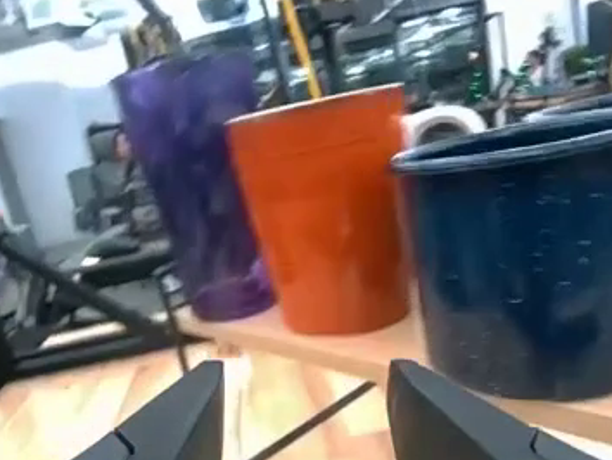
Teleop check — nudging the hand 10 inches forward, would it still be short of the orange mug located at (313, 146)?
Nope
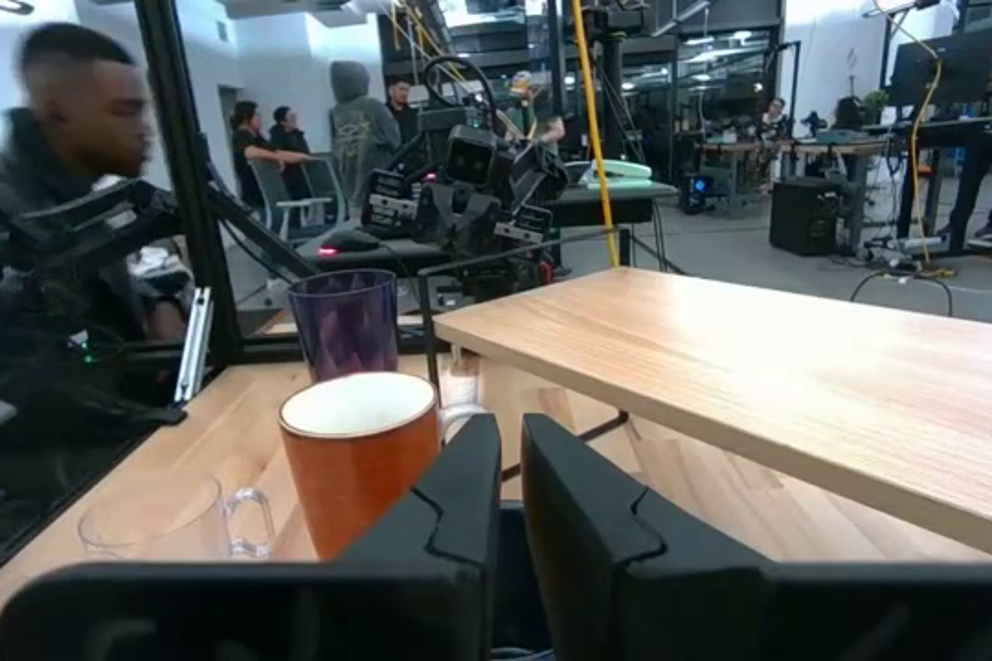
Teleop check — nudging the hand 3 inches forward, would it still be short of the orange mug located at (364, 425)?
Yep
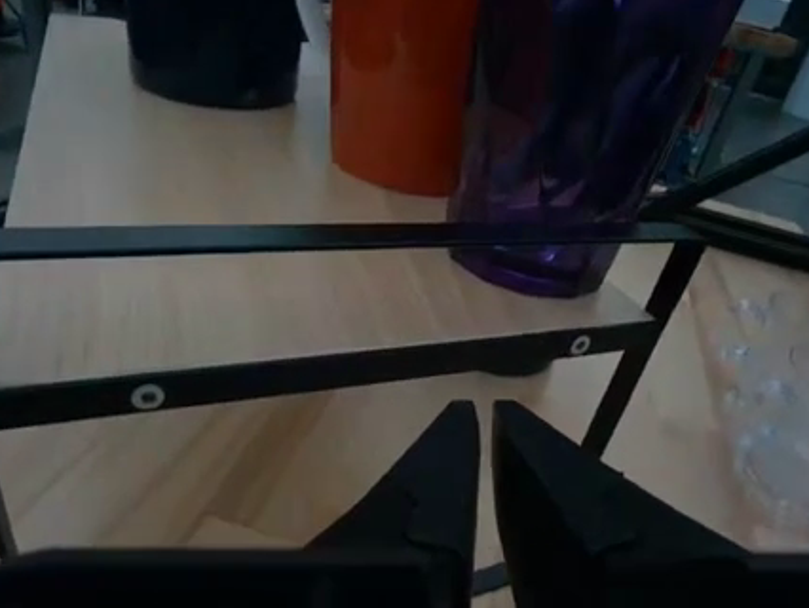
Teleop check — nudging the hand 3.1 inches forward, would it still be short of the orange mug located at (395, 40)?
Yep
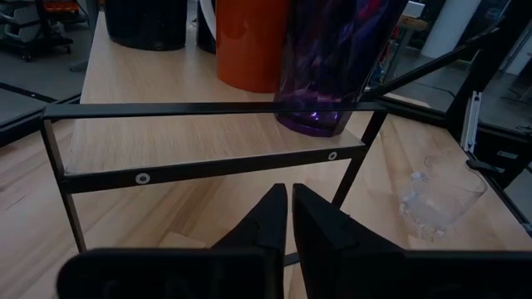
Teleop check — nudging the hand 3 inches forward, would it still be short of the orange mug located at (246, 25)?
Yep
